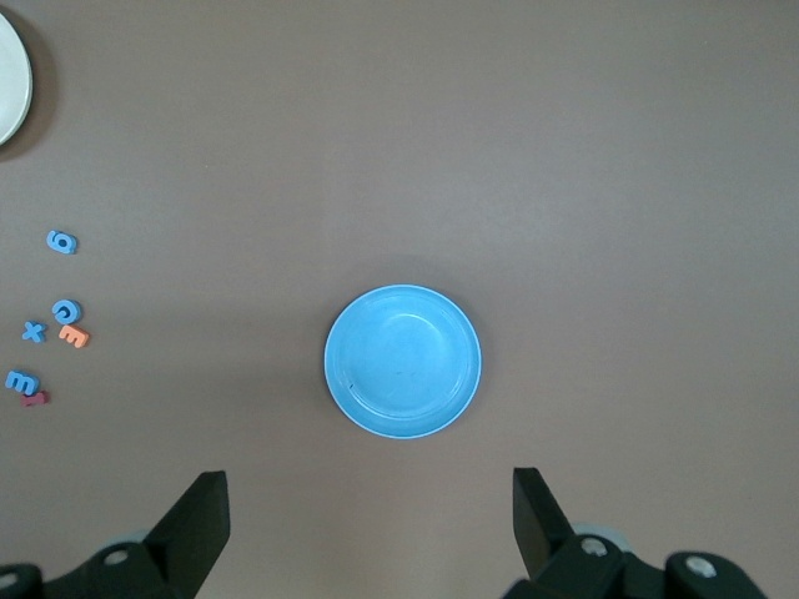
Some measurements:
[INFO] blue plate in frame: yes
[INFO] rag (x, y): not in the image
